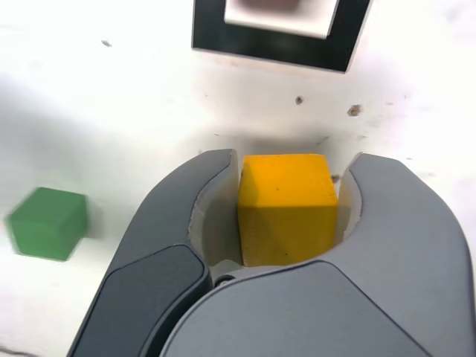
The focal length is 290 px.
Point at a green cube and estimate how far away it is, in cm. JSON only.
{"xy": [48, 223], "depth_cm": 21.6}
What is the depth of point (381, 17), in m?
0.164
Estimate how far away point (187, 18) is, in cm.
16.8
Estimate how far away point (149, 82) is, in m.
0.190
